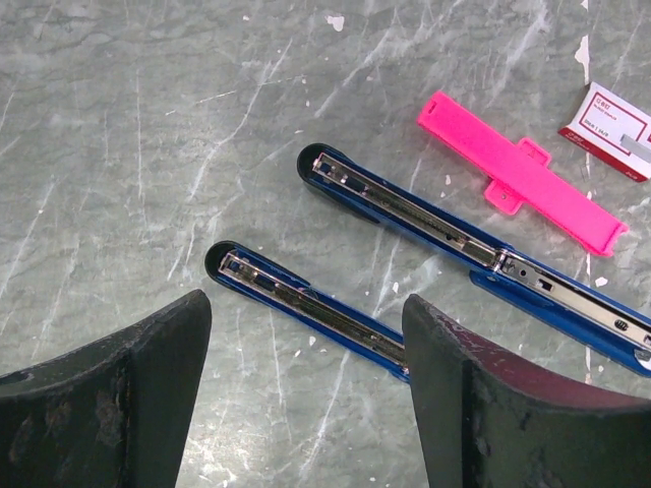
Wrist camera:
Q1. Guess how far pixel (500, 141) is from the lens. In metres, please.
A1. 0.286 metres

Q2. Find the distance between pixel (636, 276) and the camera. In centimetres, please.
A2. 30.6 centimetres

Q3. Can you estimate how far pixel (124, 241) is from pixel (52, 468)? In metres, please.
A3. 0.254 metres

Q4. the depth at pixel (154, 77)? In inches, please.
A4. 11.9 inches

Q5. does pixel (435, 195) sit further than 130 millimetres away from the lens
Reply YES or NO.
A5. YES

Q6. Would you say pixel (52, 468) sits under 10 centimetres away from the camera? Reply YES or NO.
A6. YES

